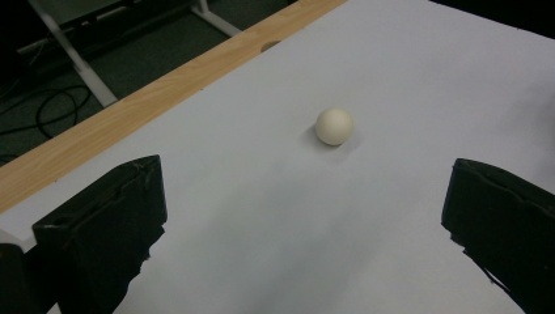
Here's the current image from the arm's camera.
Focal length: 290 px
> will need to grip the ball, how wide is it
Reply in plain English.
The physical width of the ball comes out to 1.5 inches.
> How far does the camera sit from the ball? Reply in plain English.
The image puts the ball at a depth of 11.4 inches.
